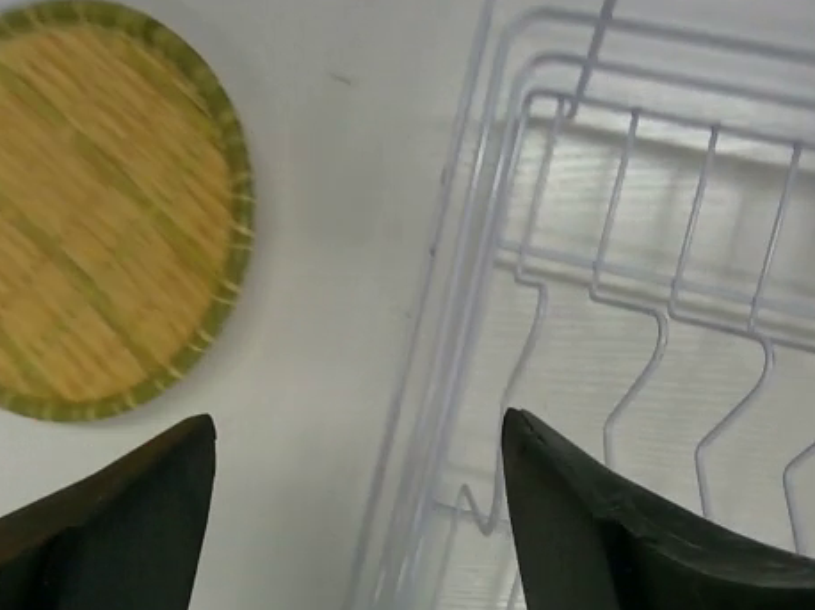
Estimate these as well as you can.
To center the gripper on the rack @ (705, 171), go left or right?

right

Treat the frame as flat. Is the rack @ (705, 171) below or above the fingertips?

above

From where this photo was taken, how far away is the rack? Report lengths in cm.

28.8

